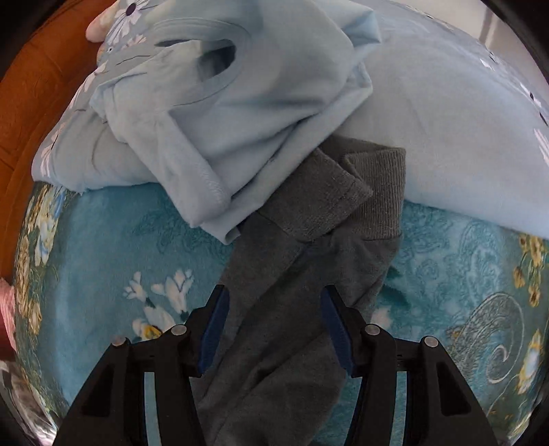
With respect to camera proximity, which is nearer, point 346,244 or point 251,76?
point 251,76

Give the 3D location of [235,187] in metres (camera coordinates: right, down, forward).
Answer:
(-0.023, -0.029, 0.123)

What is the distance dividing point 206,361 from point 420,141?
7.18 inches

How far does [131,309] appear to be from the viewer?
6.39 inches

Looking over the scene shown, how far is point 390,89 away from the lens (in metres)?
0.13

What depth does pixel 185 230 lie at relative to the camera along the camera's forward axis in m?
0.17

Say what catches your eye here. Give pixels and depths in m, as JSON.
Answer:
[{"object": "crumpled light blue T-shirt", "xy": [240, 113], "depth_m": 0.102}]

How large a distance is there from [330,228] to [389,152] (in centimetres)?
6.3

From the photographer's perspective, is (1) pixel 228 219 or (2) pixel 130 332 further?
(2) pixel 130 332

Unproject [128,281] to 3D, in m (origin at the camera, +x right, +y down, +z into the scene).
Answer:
(-0.144, 0.045, 0.171)

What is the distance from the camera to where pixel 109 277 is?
0.18m

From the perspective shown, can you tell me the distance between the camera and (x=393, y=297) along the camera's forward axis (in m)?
0.13

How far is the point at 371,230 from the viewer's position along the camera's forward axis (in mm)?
124

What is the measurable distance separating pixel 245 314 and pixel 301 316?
3.8cm

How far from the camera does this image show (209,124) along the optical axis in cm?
10.4

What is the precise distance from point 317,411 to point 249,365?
0.190 ft

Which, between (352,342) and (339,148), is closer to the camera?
(352,342)

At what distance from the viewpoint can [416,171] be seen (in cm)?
12.1
